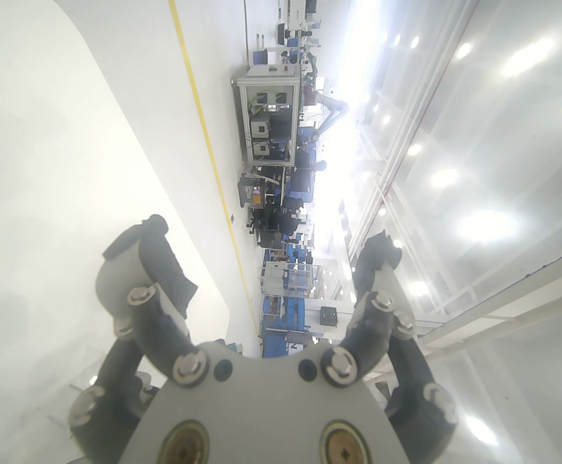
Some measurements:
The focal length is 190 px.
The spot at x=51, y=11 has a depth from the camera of 0.24 m.
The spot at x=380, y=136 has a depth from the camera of 6.00 m.
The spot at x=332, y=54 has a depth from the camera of 5.63 m.
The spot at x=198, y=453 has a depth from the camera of 0.05 m.
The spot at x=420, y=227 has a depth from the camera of 4.70 m.
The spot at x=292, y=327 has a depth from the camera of 5.36 m.
